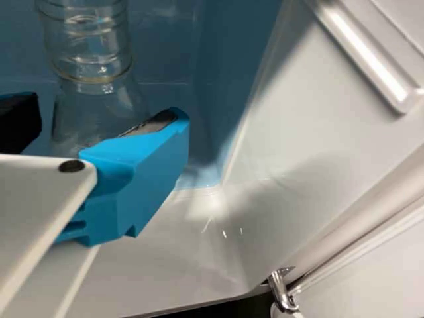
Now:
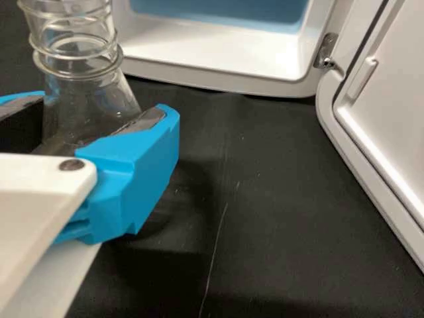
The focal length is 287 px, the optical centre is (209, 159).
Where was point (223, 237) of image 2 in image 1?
out of view
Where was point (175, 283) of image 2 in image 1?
out of view
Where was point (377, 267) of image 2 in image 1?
out of view
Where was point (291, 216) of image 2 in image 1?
out of view
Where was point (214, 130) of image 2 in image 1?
out of view
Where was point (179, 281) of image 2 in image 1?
out of view
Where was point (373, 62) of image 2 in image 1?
out of view
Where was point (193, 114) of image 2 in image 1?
out of view
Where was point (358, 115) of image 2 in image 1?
out of view
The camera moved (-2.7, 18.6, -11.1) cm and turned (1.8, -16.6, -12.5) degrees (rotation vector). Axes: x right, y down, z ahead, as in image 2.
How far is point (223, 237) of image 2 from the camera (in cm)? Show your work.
Same point in image 1: out of view, so can't triangulate
Depth by eye ≈ 21.8 cm
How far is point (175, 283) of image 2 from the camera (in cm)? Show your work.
Same point in image 1: out of view, so can't triangulate
Depth by eye ≈ 19.4 cm
